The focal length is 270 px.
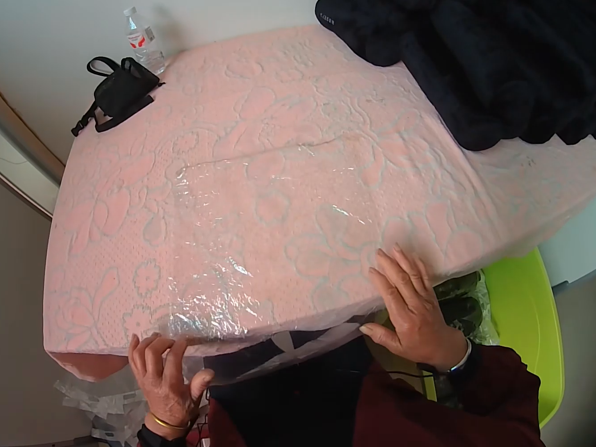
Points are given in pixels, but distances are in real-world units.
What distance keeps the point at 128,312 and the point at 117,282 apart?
0.189 feet

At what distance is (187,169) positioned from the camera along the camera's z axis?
437 mm

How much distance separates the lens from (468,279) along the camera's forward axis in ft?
2.72

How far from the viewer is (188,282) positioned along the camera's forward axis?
354 mm

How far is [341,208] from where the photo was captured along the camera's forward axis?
402 millimetres

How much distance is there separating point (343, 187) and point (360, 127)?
5.68 inches

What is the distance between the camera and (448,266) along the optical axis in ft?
1.18

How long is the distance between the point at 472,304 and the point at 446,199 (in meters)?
0.66

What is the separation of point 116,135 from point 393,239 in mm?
609

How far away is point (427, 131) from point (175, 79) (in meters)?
0.61

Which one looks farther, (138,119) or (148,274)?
(138,119)

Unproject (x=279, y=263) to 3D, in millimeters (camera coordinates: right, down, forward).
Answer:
(-24, 54, 368)

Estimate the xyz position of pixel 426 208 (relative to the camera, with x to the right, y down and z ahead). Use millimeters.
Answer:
(204, -24, 399)

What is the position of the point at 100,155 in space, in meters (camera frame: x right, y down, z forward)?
(-0.432, -0.156, 0.477)

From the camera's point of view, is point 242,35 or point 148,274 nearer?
point 148,274

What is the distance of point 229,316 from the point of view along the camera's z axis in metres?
0.33

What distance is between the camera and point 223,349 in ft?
1.41

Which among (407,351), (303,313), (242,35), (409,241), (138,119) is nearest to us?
(407,351)

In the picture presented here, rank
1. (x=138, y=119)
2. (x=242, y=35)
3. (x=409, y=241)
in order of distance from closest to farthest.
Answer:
(x=409, y=241)
(x=138, y=119)
(x=242, y=35)

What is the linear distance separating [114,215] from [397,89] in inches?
25.06

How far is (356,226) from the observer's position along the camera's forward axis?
39.0cm

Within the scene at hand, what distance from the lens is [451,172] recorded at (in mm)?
428
